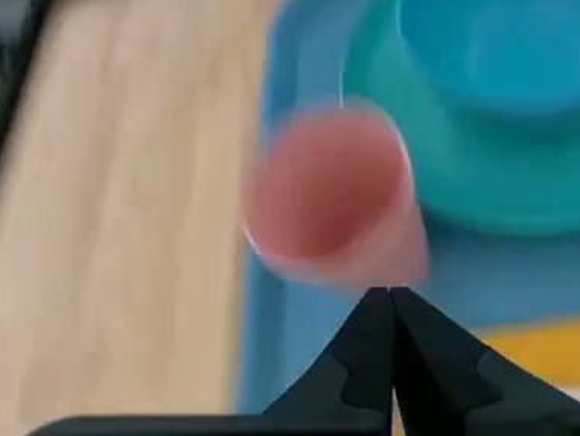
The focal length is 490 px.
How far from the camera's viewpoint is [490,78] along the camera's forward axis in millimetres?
288

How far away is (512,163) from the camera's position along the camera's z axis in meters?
0.258

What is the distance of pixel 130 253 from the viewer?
39.3cm

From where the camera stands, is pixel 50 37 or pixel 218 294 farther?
pixel 50 37

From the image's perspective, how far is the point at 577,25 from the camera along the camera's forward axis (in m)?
0.264

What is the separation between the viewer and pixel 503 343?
24.3 centimetres

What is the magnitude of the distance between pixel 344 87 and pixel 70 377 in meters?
0.284

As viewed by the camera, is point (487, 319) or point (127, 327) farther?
point (127, 327)

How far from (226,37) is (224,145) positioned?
0.116 metres

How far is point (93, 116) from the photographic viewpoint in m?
0.484

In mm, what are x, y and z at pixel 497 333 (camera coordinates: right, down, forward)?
(108, 60, 247)

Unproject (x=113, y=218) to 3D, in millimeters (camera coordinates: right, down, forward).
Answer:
(-142, 1, 418)

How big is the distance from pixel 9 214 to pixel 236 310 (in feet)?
0.908

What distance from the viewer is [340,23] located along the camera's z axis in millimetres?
382

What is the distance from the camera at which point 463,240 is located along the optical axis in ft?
0.898

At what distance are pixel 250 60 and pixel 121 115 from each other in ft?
0.443

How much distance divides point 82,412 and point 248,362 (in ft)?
0.445

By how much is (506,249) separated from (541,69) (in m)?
0.109

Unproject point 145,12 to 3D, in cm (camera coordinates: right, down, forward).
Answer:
(-14.5, -20.8, 51.5)

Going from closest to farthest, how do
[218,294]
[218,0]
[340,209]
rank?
[340,209], [218,294], [218,0]

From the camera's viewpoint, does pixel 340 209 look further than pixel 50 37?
No

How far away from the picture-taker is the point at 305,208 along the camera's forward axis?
23.9 centimetres

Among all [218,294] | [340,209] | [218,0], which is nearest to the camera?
[340,209]
